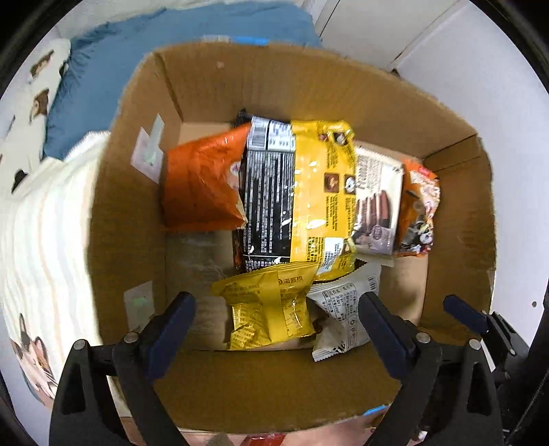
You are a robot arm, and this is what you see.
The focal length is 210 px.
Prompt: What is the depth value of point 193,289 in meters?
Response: Close to 0.197 metres.

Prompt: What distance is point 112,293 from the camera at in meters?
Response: Point 112,293 sits about 0.110 metres away.

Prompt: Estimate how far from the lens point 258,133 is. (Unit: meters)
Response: Depth: 0.179 metres.

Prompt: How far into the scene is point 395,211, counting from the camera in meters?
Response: 0.206 metres or so.

